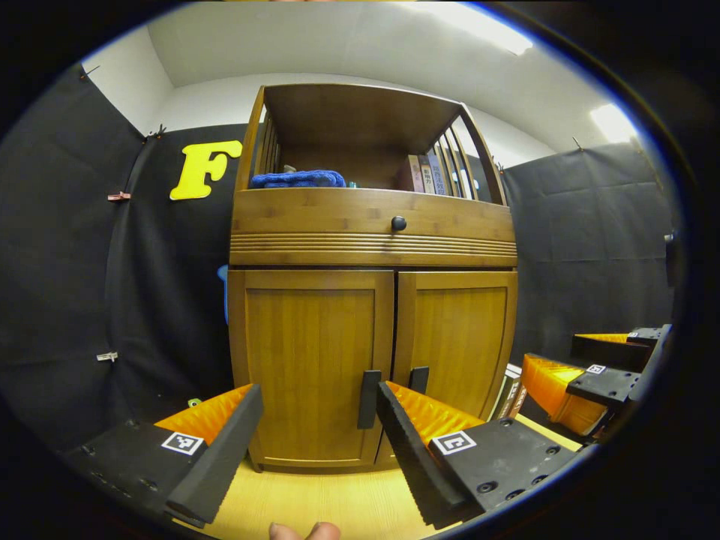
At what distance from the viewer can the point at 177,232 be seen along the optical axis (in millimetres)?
699

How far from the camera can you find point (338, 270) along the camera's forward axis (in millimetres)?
390

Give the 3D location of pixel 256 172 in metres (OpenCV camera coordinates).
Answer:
(-0.242, -0.275, 0.499)

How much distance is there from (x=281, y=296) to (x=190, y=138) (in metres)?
1.050

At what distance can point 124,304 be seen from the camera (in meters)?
0.573

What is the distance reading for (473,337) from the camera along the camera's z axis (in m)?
0.428

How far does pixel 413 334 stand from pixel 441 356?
8.6 centimetres

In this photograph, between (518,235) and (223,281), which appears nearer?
(223,281)

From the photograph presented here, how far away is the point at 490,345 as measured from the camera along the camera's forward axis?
1.423ft

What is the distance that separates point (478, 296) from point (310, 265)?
326 mm

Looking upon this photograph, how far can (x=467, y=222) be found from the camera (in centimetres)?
43.4

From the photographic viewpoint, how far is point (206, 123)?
2.620 feet

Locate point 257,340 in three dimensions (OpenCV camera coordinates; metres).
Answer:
(-0.168, 0.135, 0.360)

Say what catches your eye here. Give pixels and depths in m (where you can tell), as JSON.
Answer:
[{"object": "pale wooden floor", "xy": [320, 503]}, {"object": "blue cloth", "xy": [297, 180], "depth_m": 0.448}, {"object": "shoe cabinet", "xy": [373, 300], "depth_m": 0.401}, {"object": "small round knob", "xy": [397, 223], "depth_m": 0.392}]

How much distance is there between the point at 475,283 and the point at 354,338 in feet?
0.844

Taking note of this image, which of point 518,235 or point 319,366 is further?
point 518,235

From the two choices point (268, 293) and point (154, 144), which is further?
point (154, 144)

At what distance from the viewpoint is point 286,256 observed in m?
0.377
